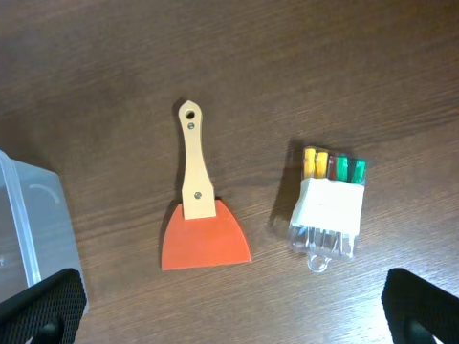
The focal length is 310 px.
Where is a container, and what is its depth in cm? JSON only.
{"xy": [0, 243], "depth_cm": 35.1}
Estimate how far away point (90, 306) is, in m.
0.34
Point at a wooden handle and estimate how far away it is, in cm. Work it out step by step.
Location: (198, 191)
Edge pixels: (191, 101), (199, 217)
Size in pixels = √((199 - 191)² + (217 - 101)²) = 116 px
Actual size ≈ 12.8 cm
Depth = focal length · actual size / size in pixels = 310 · 12.8 / 116 = 34.2 cm
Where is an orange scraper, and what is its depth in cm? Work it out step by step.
Location: (205, 240)
Edge pixels: (190, 101), (206, 265)
Size in pixels = √((206 - 190)² + (265 - 101)²) = 165 px
Actual size ≈ 18.2 cm
Depth = focal length · actual size / size in pixels = 310 · 18.2 / 165 = 34.2 cm
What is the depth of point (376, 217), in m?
0.34
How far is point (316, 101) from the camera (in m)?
0.36
